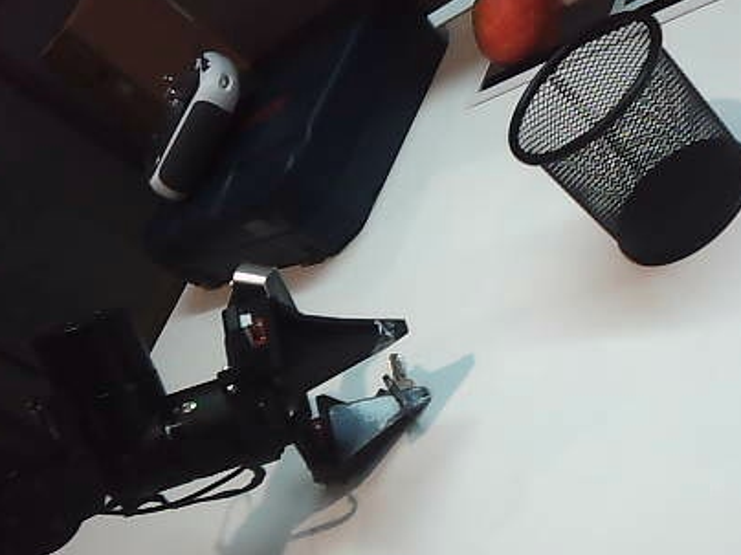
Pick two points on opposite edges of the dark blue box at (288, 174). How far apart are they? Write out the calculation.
Real span ≈ 36.7 cm
Endpoints: (214, 284), (406, 3)
Apparent span = sqrt((406 - 214)^2 + (284 - 3)^2) = 340 px
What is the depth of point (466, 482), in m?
0.487
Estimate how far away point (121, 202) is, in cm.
307.1
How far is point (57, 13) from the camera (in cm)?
299.2
